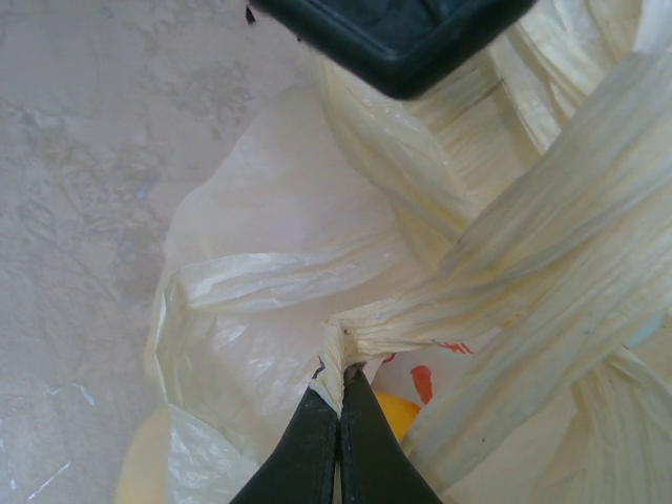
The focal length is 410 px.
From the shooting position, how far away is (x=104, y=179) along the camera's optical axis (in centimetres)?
35.4

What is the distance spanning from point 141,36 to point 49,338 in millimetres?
373

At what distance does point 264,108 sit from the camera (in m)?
0.461

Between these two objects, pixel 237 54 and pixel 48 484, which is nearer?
pixel 48 484

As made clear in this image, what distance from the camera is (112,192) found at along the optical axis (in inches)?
13.69

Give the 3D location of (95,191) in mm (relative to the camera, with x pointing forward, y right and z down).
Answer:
(344, -200, -48)

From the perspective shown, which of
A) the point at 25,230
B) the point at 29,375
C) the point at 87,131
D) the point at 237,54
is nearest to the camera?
the point at 29,375

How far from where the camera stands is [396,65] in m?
0.060

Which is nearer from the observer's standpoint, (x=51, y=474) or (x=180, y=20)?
(x=51, y=474)

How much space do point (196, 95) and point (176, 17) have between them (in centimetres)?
15.6

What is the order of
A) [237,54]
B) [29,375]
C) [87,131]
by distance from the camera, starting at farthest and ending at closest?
[237,54] → [87,131] → [29,375]

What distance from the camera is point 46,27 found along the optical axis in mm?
444

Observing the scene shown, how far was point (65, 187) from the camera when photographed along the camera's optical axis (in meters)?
0.339

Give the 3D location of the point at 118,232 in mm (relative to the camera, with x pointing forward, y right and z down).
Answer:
(328, -172, -13)

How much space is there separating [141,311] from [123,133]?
0.617 feet

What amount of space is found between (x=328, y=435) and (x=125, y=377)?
253mm

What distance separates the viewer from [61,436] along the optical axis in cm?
24.3

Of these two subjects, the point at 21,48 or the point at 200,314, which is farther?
the point at 21,48

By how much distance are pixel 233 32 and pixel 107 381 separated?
457 mm

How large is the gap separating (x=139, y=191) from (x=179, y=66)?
0.193 metres

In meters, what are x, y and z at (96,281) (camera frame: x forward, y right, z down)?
(0.301, -0.174, 0.024)

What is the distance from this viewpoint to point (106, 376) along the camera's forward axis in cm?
26.8

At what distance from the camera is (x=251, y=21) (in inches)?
21.96
